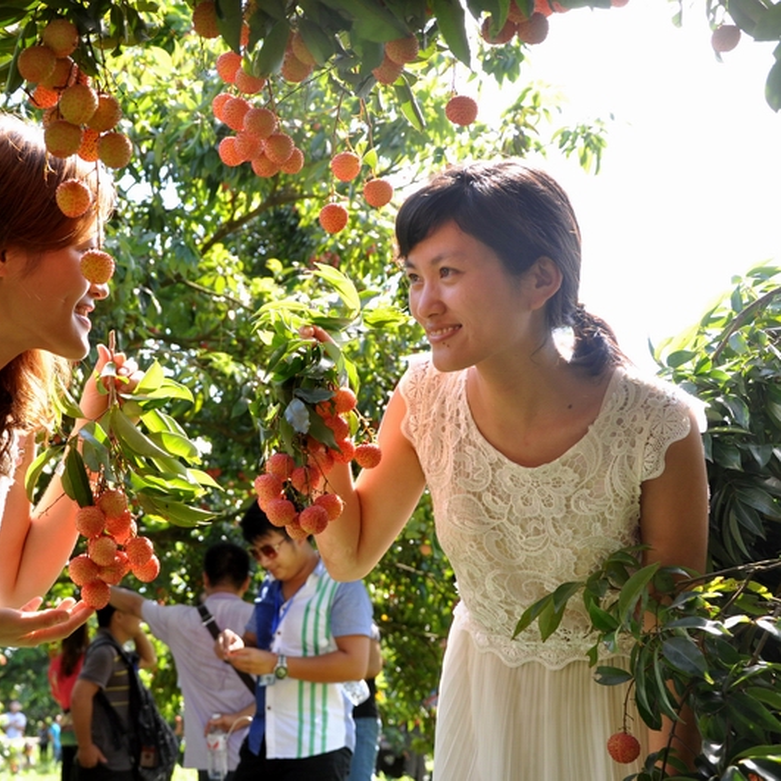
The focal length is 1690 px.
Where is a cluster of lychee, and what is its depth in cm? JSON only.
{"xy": [308, 471], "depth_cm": 234.0}
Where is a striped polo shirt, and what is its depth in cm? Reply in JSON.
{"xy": [306, 636], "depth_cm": 453.9}
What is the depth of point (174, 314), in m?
5.36
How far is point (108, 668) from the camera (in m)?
5.32
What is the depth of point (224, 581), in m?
5.30
